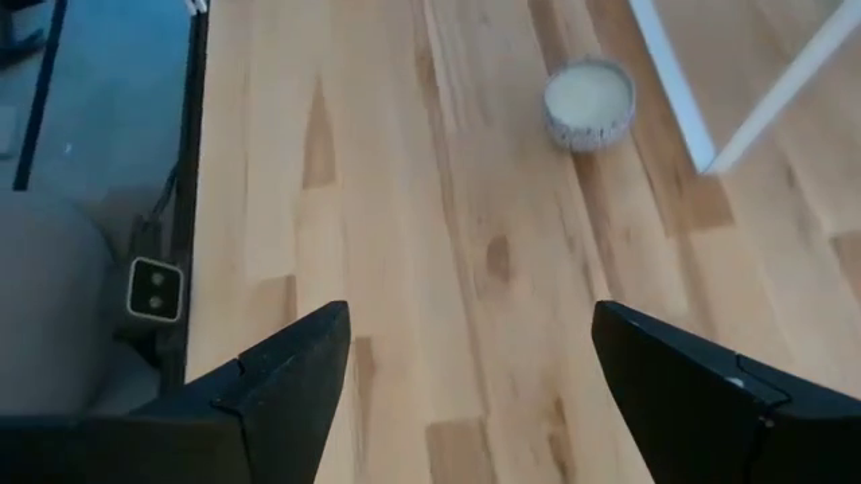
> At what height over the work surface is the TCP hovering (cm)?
Roughly 18.6 centimetres
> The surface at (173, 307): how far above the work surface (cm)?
Roughly 1.8 centimetres
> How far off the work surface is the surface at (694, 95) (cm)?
Roughly 0.0 centimetres
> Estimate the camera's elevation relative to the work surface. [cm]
Roughly 29.5 centimetres
